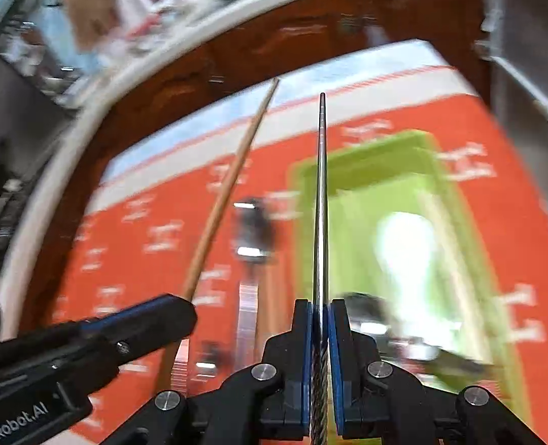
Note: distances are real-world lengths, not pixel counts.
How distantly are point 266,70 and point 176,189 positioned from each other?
19.38 inches

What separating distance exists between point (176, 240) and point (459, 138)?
327 millimetres

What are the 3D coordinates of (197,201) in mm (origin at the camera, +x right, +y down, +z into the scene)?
(-95, -26, 380)

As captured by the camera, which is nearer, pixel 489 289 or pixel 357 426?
pixel 357 426

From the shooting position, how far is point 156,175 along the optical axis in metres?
0.477

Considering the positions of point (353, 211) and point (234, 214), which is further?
point (234, 214)

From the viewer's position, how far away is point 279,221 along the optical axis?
301mm

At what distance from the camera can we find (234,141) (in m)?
0.422

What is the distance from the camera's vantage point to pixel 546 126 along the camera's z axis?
0.508 meters

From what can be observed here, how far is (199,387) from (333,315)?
193 millimetres

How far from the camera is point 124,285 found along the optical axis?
362 mm

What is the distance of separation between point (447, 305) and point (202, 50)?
77.0 centimetres

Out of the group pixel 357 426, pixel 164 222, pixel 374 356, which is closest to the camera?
pixel 357 426

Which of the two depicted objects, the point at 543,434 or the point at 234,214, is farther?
the point at 234,214

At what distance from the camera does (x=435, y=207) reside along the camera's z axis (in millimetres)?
227

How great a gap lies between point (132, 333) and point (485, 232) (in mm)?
240

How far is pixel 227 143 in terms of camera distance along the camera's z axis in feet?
1.401

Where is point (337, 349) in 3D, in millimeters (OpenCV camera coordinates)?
(18, 38, 87)

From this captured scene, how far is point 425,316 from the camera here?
19.0 centimetres

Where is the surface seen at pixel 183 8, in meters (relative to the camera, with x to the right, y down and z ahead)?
(-0.396, -0.858, 1.012)

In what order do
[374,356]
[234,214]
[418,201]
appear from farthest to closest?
[234,214], [418,201], [374,356]

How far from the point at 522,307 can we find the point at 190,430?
213 mm

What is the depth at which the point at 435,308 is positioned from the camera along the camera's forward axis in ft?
0.622
